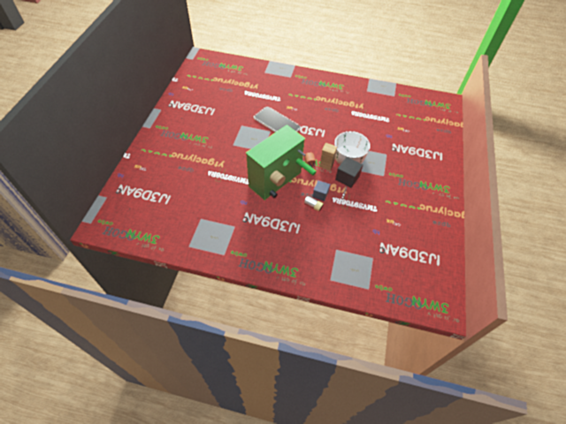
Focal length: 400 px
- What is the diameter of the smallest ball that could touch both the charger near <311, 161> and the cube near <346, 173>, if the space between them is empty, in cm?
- 7.1 centimeters
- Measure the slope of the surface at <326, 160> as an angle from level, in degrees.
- 89°
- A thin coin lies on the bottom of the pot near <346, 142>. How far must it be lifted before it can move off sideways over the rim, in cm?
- 5.5 centimeters
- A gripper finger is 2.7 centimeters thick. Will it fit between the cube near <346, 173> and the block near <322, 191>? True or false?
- true
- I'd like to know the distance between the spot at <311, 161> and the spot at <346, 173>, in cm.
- 12.1 centimeters
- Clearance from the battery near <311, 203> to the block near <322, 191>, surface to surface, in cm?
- 1.4 centimeters
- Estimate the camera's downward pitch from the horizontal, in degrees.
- 56°
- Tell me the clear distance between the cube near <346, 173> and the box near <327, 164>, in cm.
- 3.0 centimeters
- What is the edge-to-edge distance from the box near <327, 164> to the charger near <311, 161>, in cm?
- 1.3 centimeters
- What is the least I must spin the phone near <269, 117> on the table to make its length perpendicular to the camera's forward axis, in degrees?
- 39°
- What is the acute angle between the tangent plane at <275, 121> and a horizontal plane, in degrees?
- 0°
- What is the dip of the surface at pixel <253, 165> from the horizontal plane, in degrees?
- 89°
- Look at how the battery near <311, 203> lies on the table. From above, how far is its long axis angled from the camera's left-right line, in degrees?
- 31°
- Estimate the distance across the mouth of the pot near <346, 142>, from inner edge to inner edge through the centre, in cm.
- 10.5 centimeters
